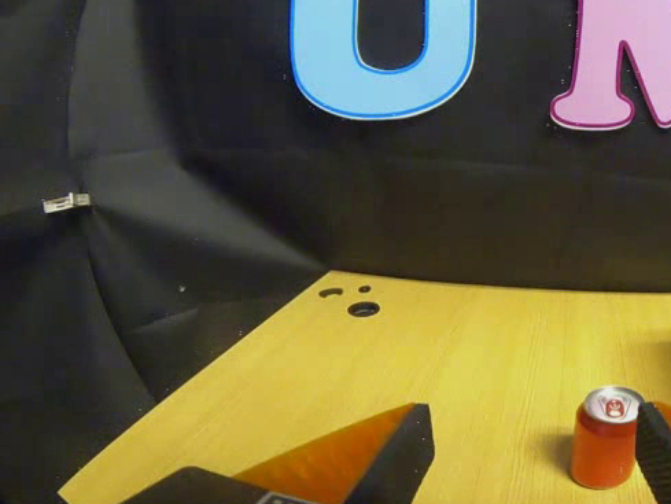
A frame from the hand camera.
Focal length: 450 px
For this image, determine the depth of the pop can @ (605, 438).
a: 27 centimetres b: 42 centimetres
a: 27 centimetres

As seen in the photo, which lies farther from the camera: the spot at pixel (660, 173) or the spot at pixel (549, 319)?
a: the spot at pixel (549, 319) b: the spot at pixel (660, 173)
a: the spot at pixel (549, 319)

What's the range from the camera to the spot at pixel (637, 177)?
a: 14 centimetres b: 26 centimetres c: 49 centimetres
c: 49 centimetres

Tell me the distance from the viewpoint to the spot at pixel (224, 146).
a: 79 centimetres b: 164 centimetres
a: 79 centimetres

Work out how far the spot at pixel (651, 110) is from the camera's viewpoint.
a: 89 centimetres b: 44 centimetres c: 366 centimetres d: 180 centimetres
b: 44 centimetres

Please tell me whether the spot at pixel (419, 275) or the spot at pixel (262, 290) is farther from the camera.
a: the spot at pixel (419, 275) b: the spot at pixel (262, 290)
b: the spot at pixel (262, 290)

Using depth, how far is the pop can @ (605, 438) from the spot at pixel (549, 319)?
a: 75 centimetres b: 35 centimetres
b: 35 centimetres

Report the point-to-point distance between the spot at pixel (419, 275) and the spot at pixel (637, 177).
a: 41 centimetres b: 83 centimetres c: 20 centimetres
a: 41 centimetres

